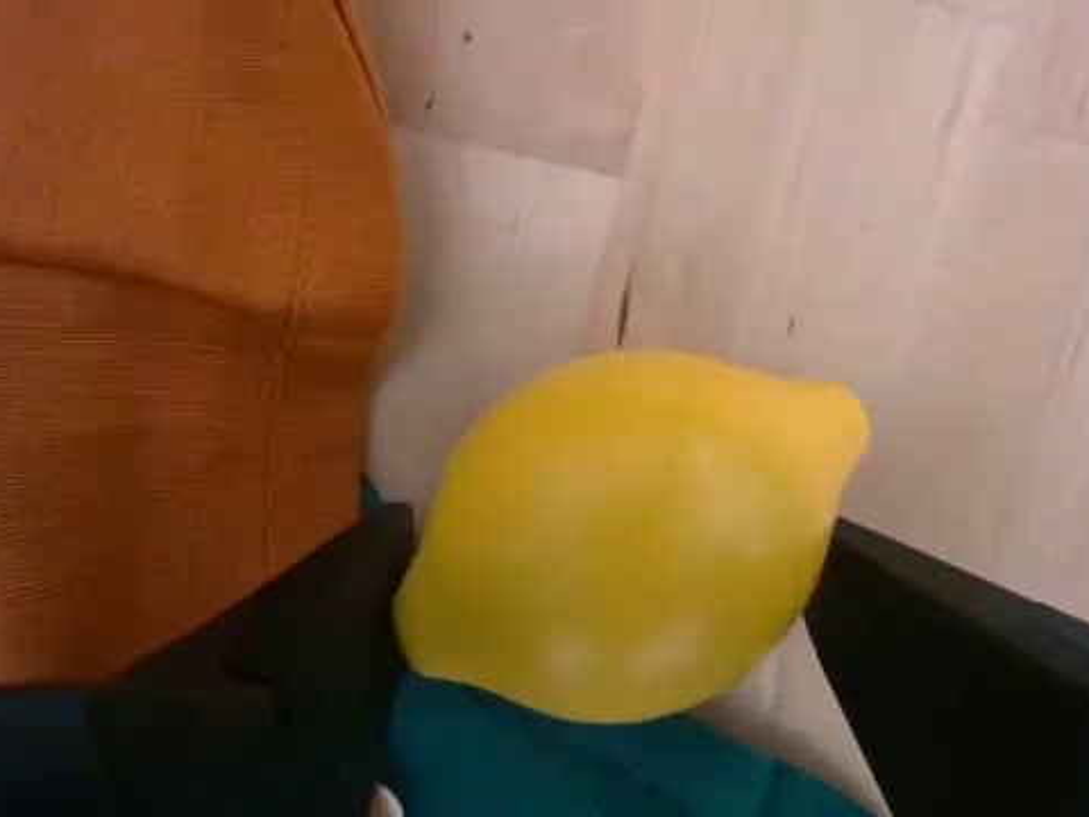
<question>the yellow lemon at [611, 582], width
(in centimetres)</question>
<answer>The breadth of the yellow lemon at [611, 582] is about 4.5 centimetres.</answer>
